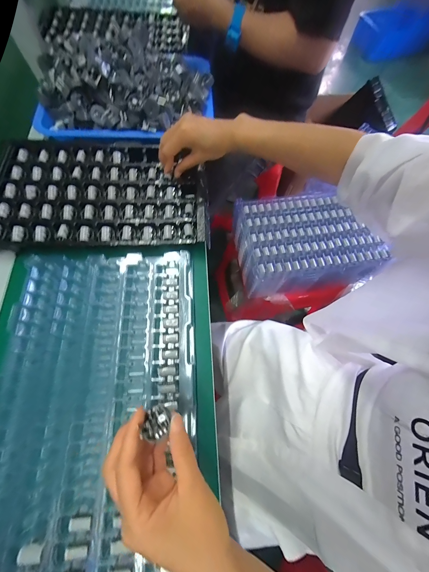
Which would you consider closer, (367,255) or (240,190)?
(367,255)

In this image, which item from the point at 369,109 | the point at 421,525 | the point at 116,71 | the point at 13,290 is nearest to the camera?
the point at 421,525

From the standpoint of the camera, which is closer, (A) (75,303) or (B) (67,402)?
(B) (67,402)

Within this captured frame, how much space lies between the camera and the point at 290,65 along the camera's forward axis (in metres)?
0.49

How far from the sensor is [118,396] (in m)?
0.26

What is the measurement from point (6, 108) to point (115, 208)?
1.24 m

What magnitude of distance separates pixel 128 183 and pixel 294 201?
410mm

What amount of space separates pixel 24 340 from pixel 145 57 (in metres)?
0.52

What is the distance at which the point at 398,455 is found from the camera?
0.18m

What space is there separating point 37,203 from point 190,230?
0.809 feet

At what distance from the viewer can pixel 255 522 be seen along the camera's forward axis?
1.130 ft

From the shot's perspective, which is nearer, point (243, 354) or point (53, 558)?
point (53, 558)

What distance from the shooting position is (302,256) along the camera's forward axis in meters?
0.52

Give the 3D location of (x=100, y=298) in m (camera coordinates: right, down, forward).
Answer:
(-0.162, 0.017, 0.313)

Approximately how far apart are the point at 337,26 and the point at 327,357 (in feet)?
2.56

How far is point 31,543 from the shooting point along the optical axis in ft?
0.71

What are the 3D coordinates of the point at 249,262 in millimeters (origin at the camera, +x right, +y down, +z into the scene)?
(82, -56, 522)

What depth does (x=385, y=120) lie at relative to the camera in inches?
33.70

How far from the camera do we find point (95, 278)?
31.5cm

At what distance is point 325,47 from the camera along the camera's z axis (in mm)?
435

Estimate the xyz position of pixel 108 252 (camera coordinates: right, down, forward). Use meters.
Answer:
(-0.157, -0.050, 0.328)

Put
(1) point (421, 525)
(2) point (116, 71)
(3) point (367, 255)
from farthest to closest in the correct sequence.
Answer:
(3) point (367, 255)
(2) point (116, 71)
(1) point (421, 525)

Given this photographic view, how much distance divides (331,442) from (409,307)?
0.21 meters
